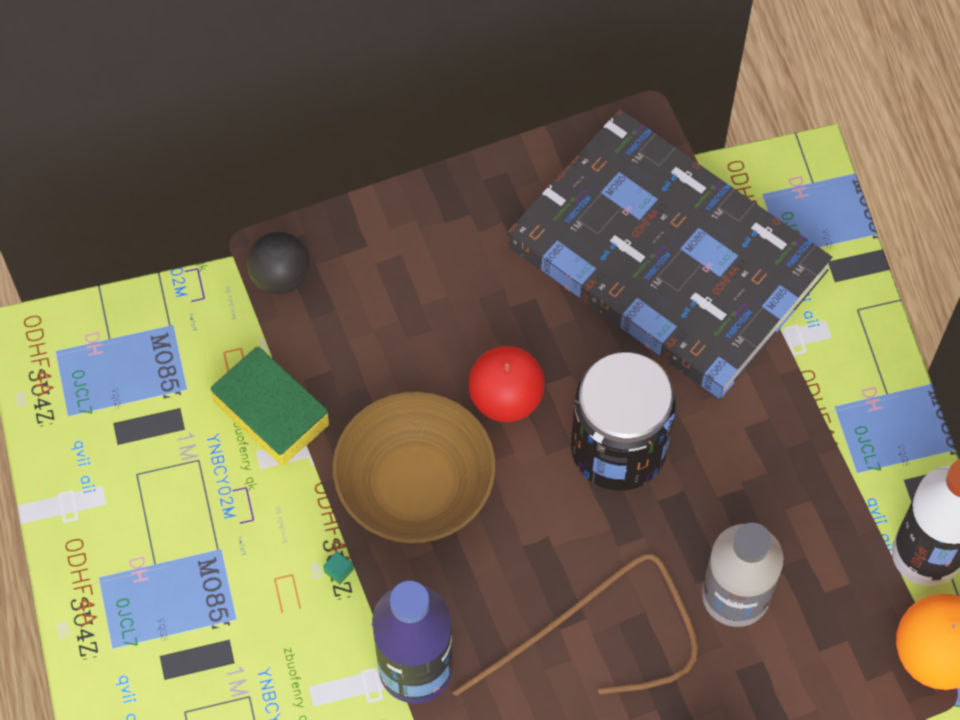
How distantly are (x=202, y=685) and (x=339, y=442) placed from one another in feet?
0.782

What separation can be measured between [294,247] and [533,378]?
0.817 ft

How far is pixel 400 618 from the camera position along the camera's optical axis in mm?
1802

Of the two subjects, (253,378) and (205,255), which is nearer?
(253,378)

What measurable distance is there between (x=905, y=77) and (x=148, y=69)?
3.977 feet

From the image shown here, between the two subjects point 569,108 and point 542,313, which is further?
point 569,108

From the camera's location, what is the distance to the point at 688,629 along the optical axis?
197.6 cm

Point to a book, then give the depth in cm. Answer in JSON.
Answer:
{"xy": [669, 253], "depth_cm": 209.9}

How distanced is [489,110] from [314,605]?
72.5cm

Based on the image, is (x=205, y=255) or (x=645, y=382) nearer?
(x=645, y=382)

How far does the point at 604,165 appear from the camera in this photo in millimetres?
2137

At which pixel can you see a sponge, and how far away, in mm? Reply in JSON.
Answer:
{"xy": [270, 405], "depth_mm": 2032}

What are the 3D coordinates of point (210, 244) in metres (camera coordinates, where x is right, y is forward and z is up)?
(-0.305, 2.627, 0.131)

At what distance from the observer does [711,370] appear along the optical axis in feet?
6.728

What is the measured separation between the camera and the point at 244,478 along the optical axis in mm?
2039

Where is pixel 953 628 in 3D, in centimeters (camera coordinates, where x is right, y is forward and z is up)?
(38.9, 190.2, -22.0)

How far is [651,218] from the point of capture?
211.4cm

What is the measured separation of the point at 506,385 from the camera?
2010 millimetres

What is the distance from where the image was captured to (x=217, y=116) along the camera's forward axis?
238.5 centimetres
